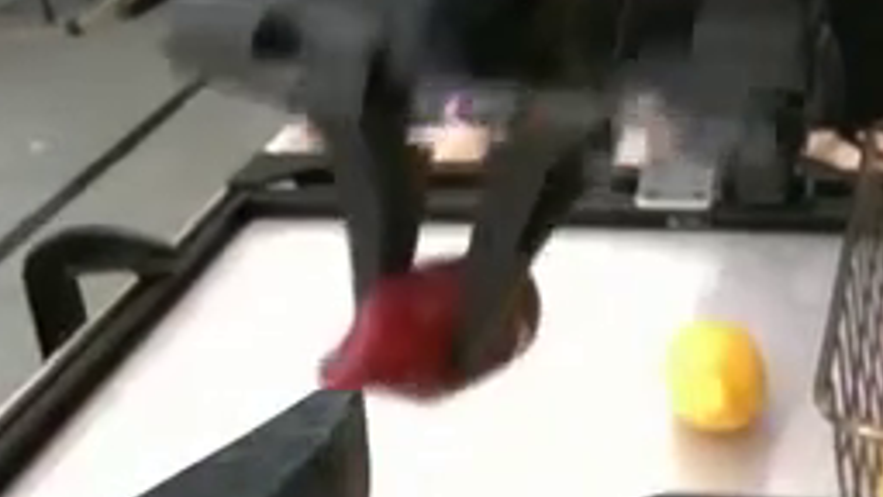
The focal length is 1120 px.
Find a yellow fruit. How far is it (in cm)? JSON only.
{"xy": [715, 364], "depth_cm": 54.1}
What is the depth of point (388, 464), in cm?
54.4
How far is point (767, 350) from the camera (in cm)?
61.4
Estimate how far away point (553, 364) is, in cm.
61.5
